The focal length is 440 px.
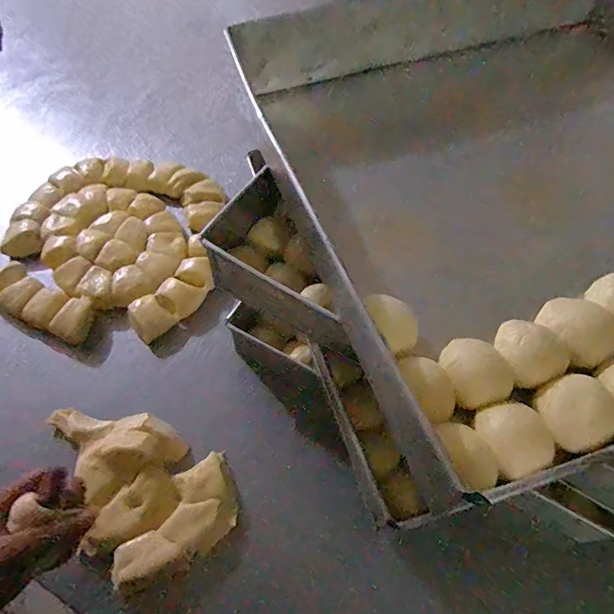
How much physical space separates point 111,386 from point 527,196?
0.547 m

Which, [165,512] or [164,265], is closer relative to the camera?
[165,512]

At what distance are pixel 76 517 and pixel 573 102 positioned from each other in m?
0.622

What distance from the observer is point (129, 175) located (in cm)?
63.4

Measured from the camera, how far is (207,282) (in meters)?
0.548

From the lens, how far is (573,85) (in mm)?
495

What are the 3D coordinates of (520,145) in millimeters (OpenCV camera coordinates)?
(248, -186, 533)

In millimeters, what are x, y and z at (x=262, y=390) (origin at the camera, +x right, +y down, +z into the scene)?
(-51, 96, 487)

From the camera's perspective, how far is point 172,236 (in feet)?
1.886

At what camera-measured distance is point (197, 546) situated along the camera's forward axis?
38.4 centimetres

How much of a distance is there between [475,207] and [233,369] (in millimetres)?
364

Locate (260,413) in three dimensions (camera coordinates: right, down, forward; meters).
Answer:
(-0.052, 0.119, 0.478)

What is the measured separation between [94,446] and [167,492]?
8.7 cm

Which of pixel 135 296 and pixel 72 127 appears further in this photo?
pixel 72 127

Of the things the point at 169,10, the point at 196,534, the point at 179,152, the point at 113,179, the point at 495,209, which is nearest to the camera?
the point at 196,534

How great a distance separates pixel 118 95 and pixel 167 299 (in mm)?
450

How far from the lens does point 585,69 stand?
48.6 centimetres

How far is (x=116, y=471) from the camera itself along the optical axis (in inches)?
15.99

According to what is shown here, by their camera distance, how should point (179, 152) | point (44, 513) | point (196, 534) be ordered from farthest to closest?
point (179, 152) > point (196, 534) > point (44, 513)

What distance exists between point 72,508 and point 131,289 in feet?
0.941

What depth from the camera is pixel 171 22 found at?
0.831m

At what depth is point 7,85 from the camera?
0.778m
